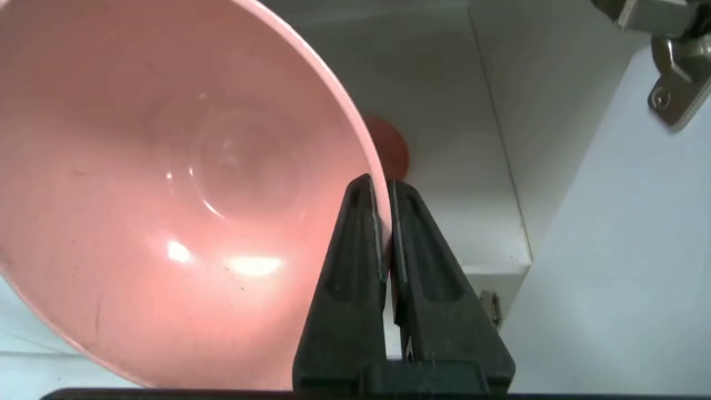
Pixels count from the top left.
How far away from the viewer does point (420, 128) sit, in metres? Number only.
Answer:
0.447
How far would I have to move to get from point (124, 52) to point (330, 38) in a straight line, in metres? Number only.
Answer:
0.542
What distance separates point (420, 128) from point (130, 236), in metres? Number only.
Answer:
0.353
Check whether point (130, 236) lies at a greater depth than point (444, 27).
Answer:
no
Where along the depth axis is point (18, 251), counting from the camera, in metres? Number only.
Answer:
0.137
